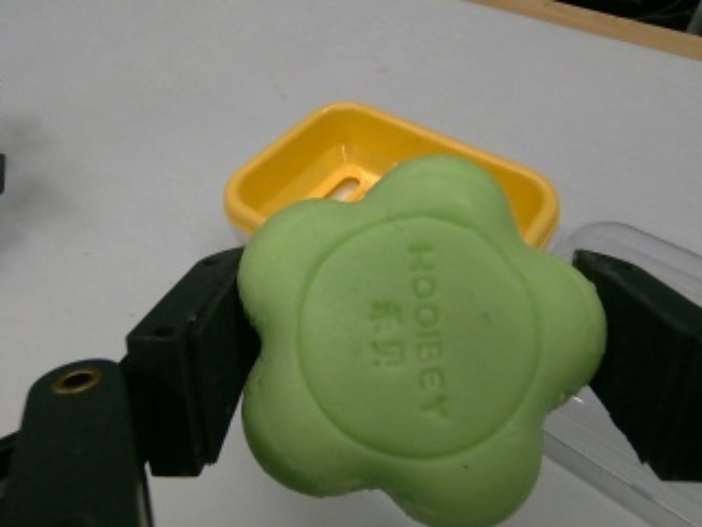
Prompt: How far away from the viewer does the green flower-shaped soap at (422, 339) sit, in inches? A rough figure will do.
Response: 3

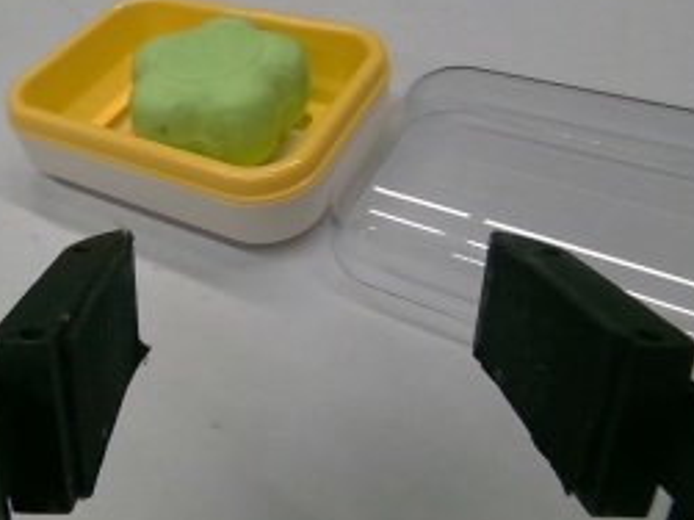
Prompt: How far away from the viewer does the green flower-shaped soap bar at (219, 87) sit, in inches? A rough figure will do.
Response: 7

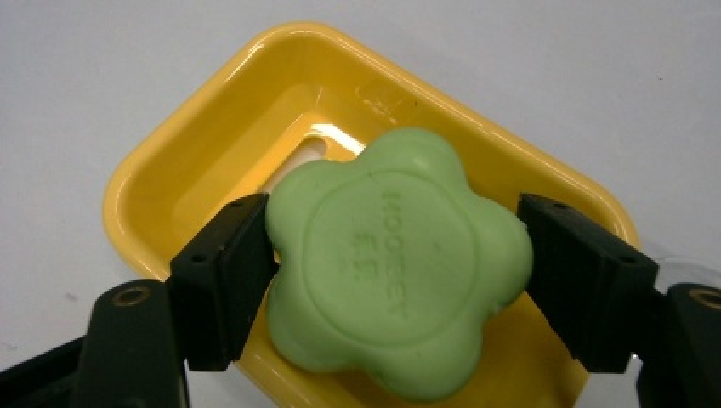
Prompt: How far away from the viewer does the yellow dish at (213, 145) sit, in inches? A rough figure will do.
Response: 5

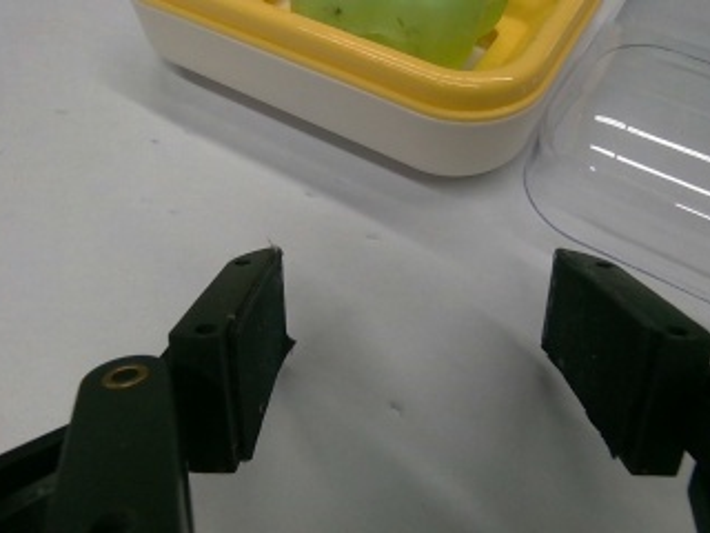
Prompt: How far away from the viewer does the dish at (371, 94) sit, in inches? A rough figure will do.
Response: 5

